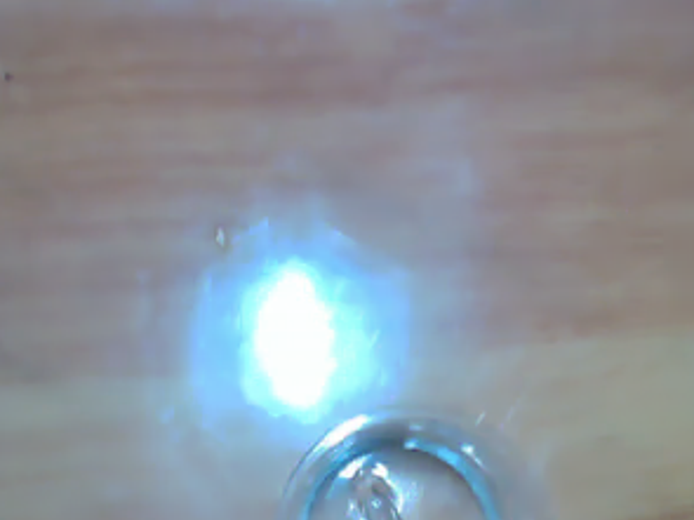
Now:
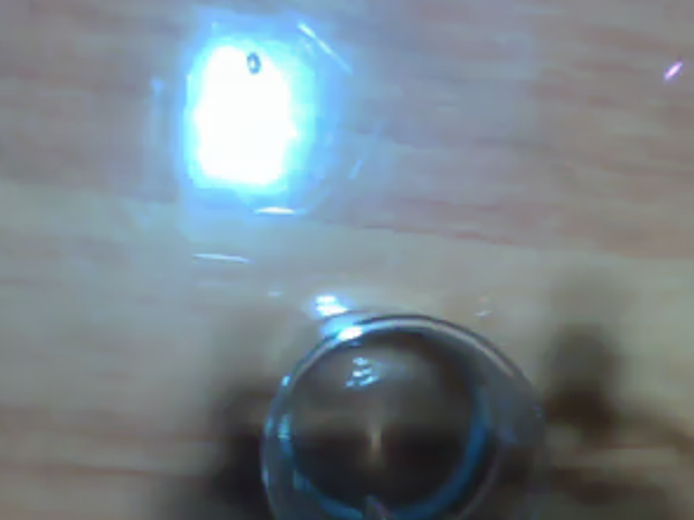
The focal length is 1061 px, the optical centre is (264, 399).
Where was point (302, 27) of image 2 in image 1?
[265, 199]
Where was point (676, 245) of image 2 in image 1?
[648, 322]
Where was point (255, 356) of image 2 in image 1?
[273, 501]
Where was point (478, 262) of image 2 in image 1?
[465, 372]
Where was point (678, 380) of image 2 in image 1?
[686, 447]
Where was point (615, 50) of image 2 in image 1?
[544, 163]
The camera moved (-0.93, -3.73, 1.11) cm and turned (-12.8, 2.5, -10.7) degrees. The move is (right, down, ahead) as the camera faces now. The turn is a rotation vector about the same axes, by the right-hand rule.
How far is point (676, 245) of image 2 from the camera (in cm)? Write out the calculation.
Match in image 1: (648, 322)
Lens distortion: small
With the camera's turn undone = (648, 322) rotated by (12.8, -2.5, 10.7) degrees = (639, 152)
Disparity in y = 152 − 245 = -93 px
Pixels from centre = 152 − 399 = -247 px
Depth = (focal length × move down − pixels from centre × move ahead) ÷ disparity = (1061 × (-3.73) − (-247) × 1.11) ÷ (-93) = (-3957.53 − (-274.17)) ÷ (-93) = -3683.36 ÷ (-93) = 39.6 cm
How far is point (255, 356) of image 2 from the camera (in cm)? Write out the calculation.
Match in image 1: (273, 501)
Lens distortion: small
With the camera's turn undone = (273, 501) rotated by (12.8, -2.5, 10.7) degrees = (230, 260)
Disparity in y = 260 − 356 = -96 px
Pixels from centre = 260 − 399 = -139 px
Depth = (focal length × move down − pixels from centre × move ahead) ÷ disparity = (1061 × (-3.73) − (-139) × 1.11) ÷ (-96) = (-3957.53 − (-154.29)) ÷ (-96) = -3803.24 ÷ (-96) = 39.6 cm
